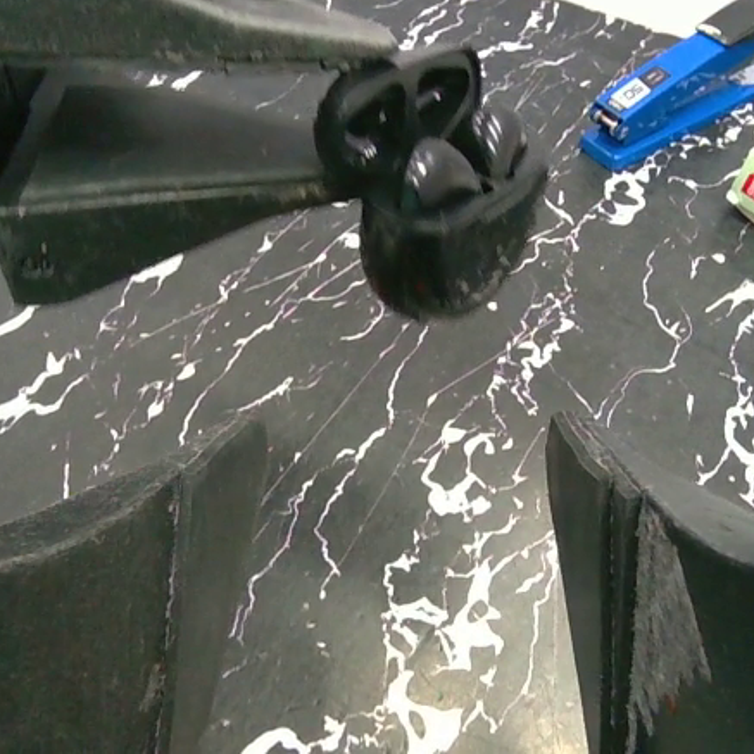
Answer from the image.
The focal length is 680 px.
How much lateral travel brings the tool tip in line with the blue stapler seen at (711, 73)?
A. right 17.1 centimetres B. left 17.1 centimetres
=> A.
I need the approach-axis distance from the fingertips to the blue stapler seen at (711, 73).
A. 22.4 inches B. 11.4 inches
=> B.
